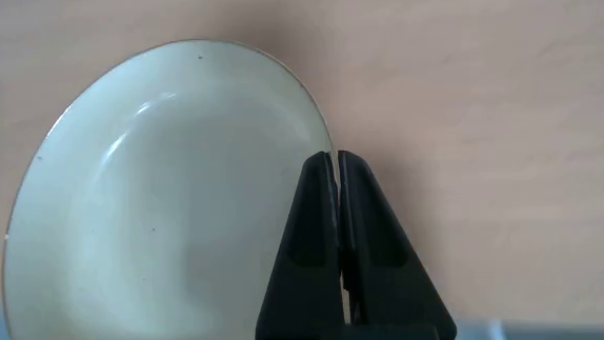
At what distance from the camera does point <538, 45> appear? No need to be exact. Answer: 16 cm
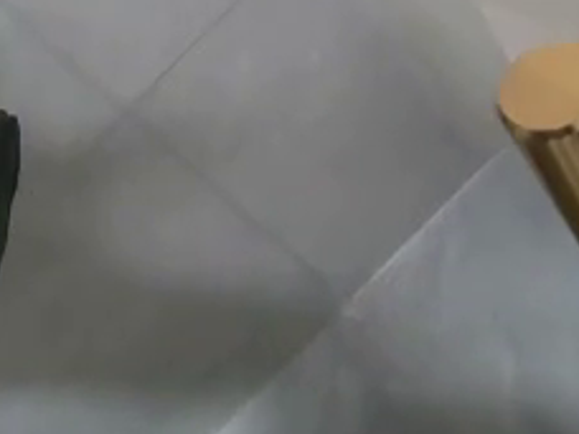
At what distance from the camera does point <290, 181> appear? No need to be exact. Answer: 81 cm
